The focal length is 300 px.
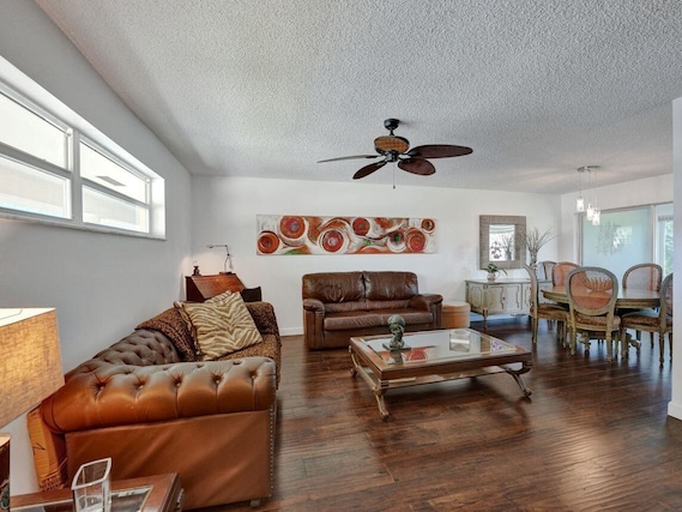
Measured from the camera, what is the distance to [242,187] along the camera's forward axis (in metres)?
4.55

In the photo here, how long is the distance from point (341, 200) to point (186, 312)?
9.88 feet

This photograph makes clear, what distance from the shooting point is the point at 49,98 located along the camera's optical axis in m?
1.51

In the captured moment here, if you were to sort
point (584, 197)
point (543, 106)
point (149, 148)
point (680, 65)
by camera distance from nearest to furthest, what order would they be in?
point (680, 65)
point (543, 106)
point (149, 148)
point (584, 197)

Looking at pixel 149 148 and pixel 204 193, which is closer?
pixel 149 148

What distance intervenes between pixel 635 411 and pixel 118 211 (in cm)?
433

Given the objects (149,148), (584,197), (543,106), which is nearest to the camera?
(543,106)

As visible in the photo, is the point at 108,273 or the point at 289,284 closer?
the point at 108,273

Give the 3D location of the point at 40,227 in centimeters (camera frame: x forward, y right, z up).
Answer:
(144, -141, 14)

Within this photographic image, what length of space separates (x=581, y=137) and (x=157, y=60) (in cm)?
365

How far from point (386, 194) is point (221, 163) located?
259 cm

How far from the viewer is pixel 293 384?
2898mm

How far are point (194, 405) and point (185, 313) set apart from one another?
127cm

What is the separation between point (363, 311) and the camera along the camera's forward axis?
4.31m

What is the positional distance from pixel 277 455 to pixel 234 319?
1.15 m

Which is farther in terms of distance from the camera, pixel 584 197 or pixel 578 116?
pixel 584 197

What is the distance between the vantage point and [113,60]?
178 centimetres

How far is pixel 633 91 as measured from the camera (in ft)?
6.92

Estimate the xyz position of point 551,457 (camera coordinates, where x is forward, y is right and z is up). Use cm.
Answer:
(182, 128, -122)

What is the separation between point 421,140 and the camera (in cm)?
307

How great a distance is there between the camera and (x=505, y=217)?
560 cm

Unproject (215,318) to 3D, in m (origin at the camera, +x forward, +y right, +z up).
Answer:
(2.53, -1.04, -0.52)

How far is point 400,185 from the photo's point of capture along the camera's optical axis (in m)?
5.08
